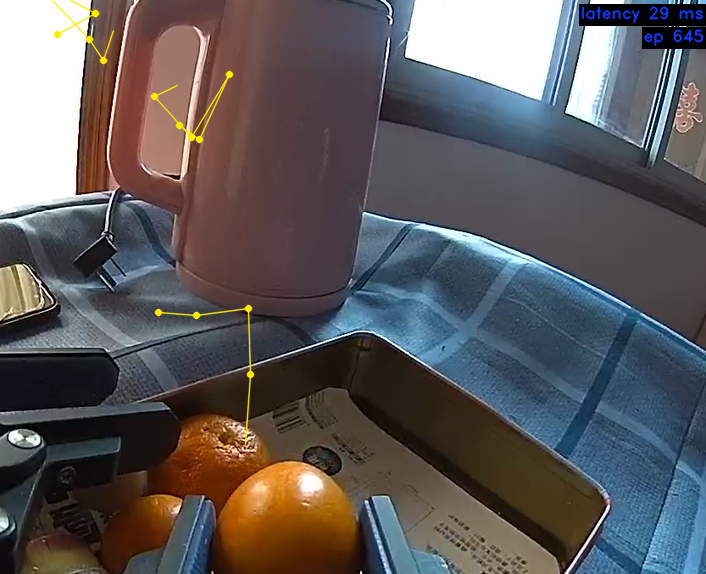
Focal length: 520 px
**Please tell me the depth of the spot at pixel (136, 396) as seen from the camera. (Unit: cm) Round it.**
That's 24 centimetres.

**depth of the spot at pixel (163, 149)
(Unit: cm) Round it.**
Roughly 90 centimetres from the viewpoint.

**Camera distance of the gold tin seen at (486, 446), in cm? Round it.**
It's about 23 centimetres away.

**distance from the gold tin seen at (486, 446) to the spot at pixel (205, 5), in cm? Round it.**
Best guess: 31 centimetres.

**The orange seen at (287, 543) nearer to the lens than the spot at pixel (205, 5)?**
Yes.

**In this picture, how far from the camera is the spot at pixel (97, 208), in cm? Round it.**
Its depth is about 40 centimetres.

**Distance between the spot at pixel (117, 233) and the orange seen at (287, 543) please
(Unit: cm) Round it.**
Approximately 35 centimetres.

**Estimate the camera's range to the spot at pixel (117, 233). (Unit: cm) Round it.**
Looks like 39 centimetres.

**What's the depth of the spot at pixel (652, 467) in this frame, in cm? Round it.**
The depth is 27 centimetres.

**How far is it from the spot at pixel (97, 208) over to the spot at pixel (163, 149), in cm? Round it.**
Roughly 55 centimetres in a straight line.

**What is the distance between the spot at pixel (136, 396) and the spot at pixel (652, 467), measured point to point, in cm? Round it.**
Looks like 30 centimetres.

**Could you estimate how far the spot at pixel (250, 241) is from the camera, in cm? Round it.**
The depth is 35 centimetres.

